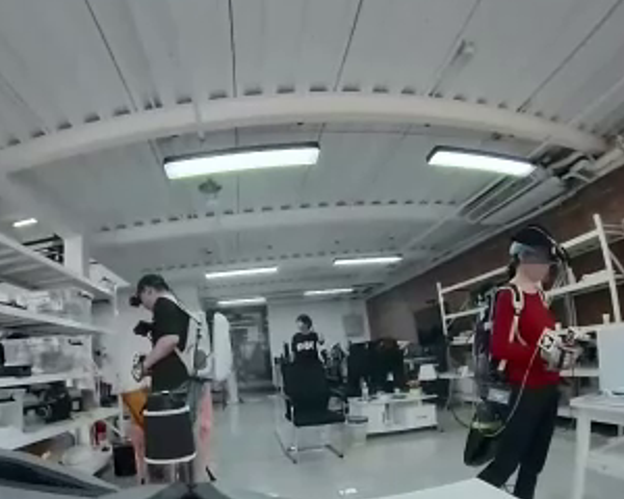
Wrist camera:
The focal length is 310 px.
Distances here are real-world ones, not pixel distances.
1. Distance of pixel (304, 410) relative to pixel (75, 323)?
2.26 m
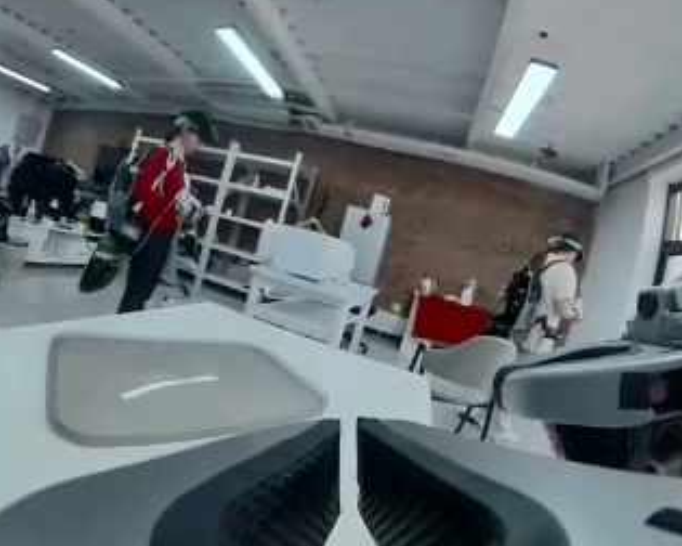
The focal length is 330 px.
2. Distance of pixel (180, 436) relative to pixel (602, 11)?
2.79 m
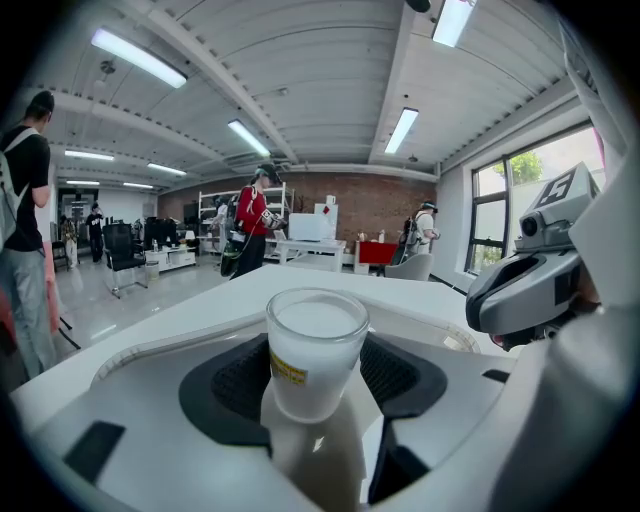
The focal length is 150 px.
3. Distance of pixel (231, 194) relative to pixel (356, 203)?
3.58 m
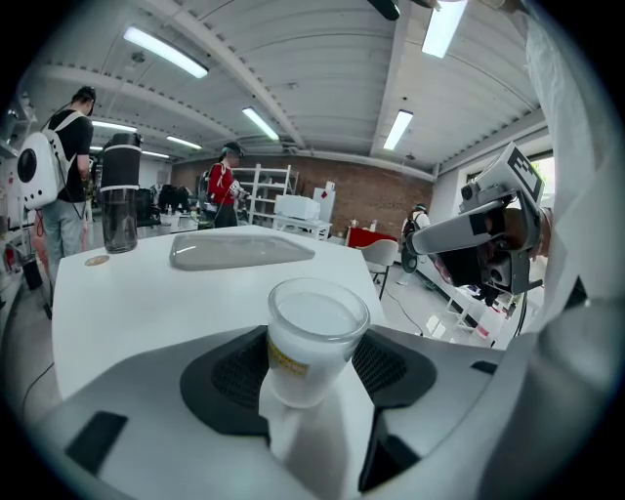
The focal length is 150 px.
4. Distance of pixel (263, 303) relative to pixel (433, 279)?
3.83 m
